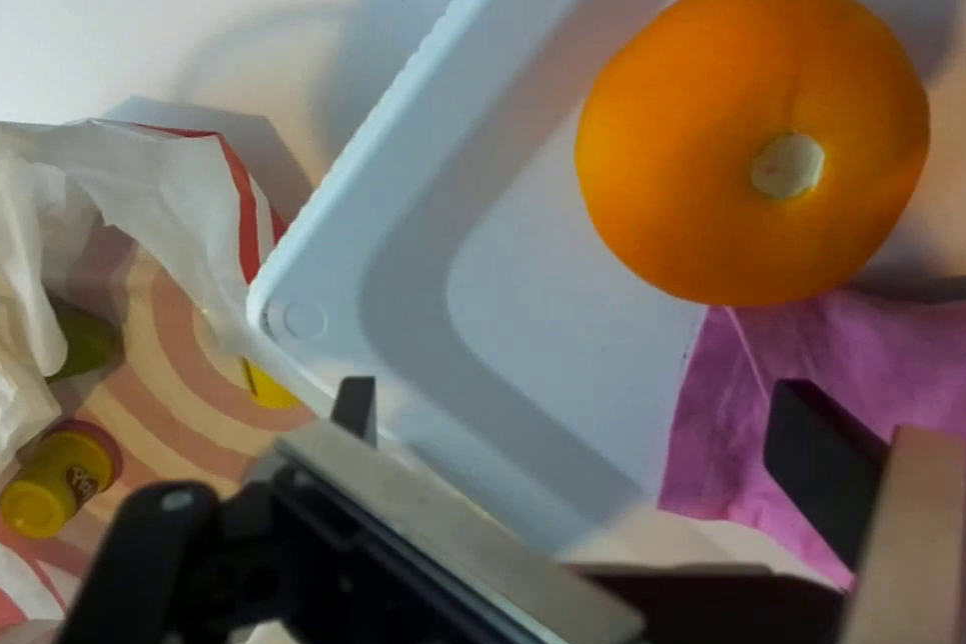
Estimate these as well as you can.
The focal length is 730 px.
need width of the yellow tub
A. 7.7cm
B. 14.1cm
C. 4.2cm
C. 4.2cm
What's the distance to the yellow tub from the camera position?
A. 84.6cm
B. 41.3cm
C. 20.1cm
B. 41.3cm
